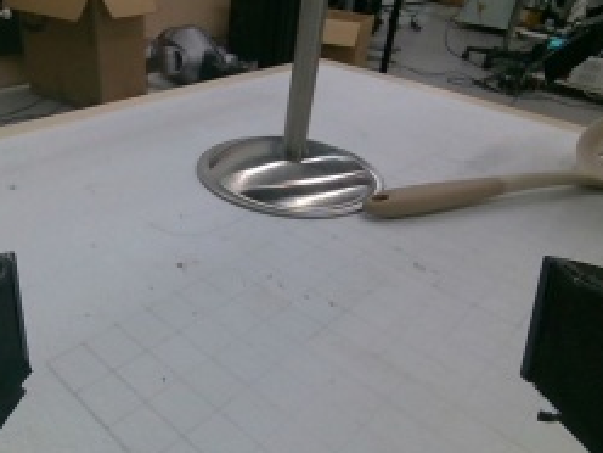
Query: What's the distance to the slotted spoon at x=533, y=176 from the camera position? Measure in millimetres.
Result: 462 mm
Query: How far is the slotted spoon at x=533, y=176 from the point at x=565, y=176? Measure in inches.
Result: 1.4 in
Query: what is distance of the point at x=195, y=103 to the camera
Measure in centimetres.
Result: 57.5 cm
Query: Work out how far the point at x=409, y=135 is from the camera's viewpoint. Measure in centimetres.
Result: 56.7 cm
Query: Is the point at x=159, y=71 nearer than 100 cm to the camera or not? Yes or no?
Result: no
